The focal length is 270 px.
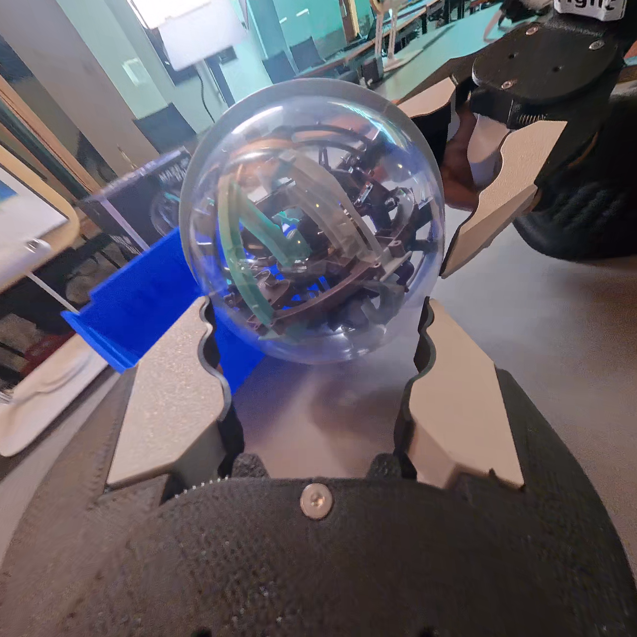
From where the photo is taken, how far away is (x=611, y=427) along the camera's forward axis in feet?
0.53

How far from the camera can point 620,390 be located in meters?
0.17

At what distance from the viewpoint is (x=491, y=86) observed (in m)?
0.17

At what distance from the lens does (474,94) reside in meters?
0.18

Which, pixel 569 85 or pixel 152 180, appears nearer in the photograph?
pixel 569 85

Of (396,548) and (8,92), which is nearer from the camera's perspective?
(396,548)

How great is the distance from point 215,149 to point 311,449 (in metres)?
0.21

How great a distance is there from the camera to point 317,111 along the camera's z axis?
114 mm

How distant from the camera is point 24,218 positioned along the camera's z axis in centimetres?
33.5

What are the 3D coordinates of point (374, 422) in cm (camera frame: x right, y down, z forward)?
(4.4, 8.2, 21.0)

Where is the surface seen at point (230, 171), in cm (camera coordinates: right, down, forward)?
(-3.8, -6.3, 11.4)

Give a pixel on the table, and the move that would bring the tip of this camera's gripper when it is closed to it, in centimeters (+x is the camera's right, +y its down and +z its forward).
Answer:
[551, 344], offset (17.9, 3.5, 5.3)

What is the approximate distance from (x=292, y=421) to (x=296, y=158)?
0.20 meters

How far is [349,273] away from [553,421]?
0.566 feet

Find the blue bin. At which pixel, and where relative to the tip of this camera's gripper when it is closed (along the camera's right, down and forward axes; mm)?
[145,310], offset (-237, 3, 213)

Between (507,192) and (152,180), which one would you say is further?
(152,180)

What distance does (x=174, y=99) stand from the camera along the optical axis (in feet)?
13.48

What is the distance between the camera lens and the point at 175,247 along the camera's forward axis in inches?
14.94

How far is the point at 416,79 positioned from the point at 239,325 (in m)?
0.89
